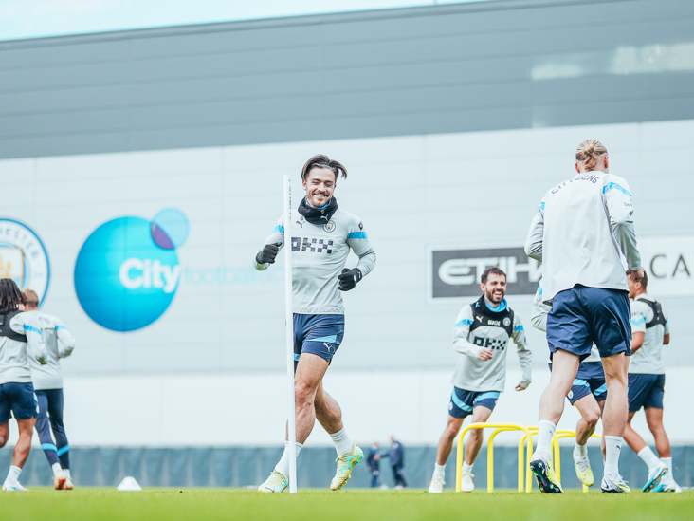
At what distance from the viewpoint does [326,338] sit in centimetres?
1251

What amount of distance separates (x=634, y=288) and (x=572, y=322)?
6687 mm

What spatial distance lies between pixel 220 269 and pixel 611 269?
28.6 meters

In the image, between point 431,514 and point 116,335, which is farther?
point 116,335

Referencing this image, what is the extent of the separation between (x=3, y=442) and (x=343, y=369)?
61.1ft

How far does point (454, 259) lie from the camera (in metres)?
37.0

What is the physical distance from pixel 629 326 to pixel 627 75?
25697 mm

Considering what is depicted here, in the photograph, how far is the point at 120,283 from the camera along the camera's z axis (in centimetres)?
3963

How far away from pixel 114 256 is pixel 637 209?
38.6 feet

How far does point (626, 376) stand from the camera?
36.8ft

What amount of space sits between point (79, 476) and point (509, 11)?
1333cm

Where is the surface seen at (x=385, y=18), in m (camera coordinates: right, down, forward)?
(0.82, -5.18, 38.51)

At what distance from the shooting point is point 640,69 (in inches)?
1419

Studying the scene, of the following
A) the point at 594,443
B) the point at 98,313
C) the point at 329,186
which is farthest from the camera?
the point at 98,313

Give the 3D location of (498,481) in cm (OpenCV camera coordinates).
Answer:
(292, 427, 3476)

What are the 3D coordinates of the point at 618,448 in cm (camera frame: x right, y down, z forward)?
(171, 118, 1132)

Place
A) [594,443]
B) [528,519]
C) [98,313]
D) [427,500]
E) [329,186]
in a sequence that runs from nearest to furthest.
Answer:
1. [528,519]
2. [427,500]
3. [329,186]
4. [594,443]
5. [98,313]

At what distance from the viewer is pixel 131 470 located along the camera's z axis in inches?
1487

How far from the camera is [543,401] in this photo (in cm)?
1063

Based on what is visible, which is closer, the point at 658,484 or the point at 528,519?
the point at 528,519

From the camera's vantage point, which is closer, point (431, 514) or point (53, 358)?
point (431, 514)

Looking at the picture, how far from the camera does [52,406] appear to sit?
20352 mm

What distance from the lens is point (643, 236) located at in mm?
35417
